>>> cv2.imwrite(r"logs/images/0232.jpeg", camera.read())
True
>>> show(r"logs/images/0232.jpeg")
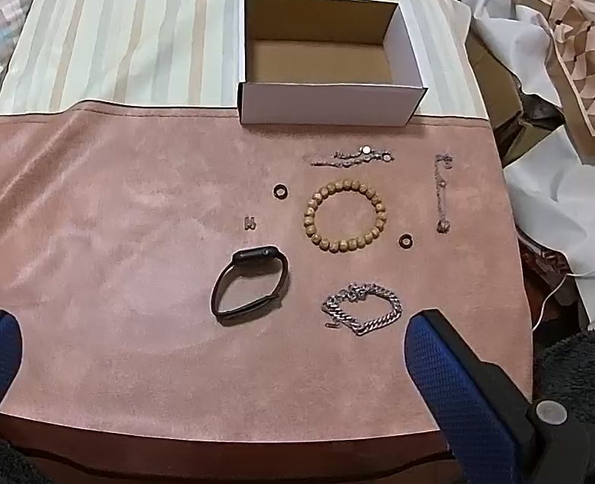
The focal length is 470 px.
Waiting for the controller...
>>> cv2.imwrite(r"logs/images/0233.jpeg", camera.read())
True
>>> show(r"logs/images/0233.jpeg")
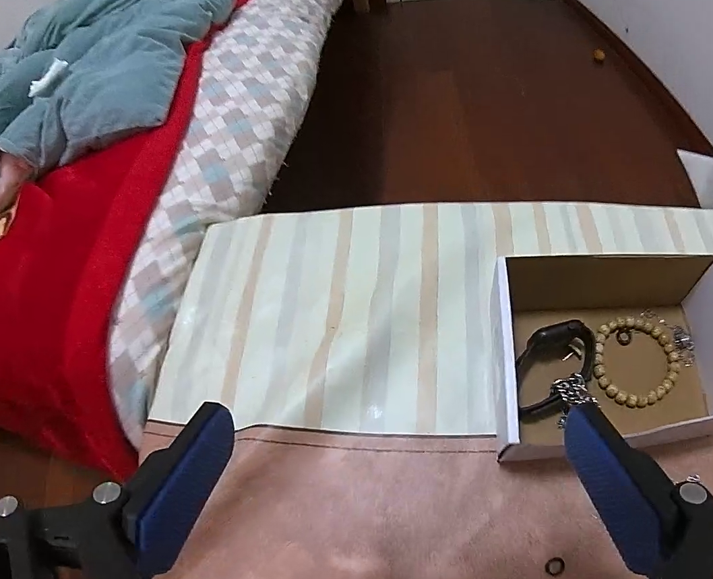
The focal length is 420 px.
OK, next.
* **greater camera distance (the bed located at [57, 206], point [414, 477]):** The bed located at [57, 206].
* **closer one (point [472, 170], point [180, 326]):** Point [180, 326].
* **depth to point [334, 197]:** 102.8 cm.
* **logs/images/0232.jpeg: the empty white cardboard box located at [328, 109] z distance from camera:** 44.4 cm.
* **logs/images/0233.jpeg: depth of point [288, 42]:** 64.2 cm.
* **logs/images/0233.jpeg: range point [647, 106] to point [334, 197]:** 110.9 cm.
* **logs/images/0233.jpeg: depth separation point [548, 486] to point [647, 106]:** 82.0 cm.
